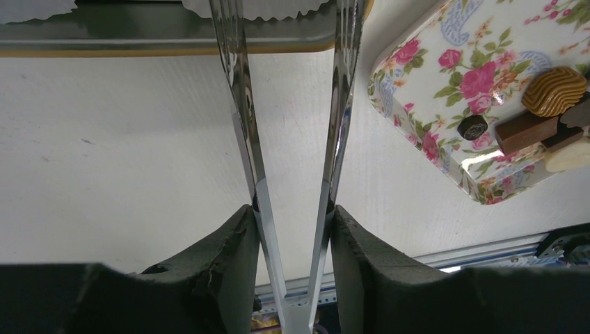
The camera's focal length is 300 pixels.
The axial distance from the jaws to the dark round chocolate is 3.2 inches.
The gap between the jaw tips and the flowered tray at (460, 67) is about 5.3 inches.
